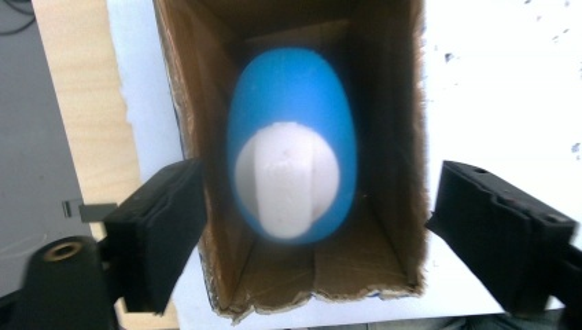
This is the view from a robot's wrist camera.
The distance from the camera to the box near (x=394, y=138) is 5.4 in.
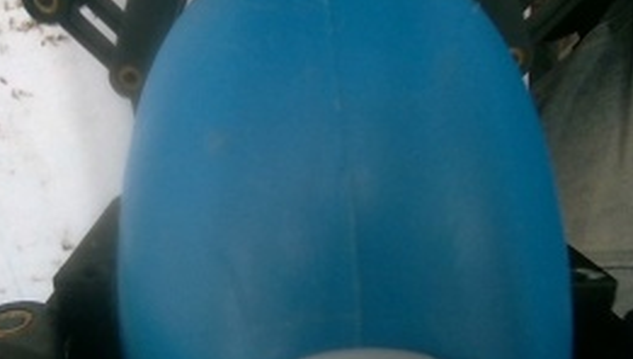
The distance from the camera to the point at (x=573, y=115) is 16.3 in.
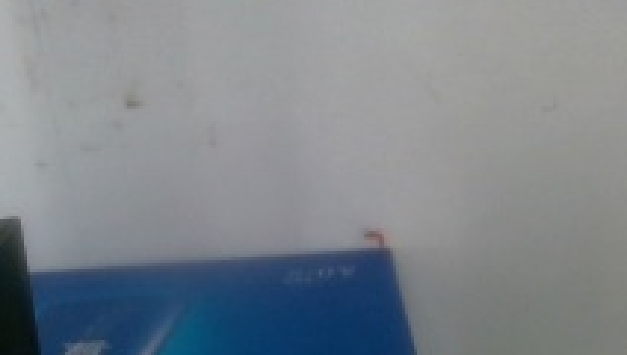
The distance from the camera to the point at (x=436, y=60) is 11.9 in.
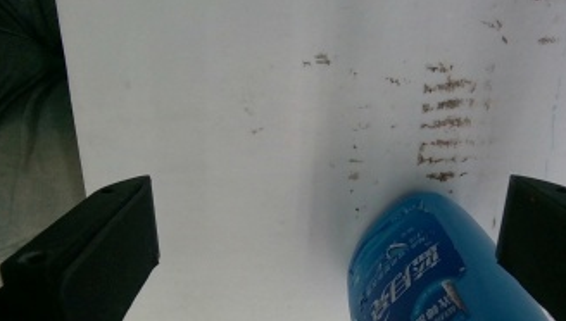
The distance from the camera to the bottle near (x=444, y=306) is 6.1 in.
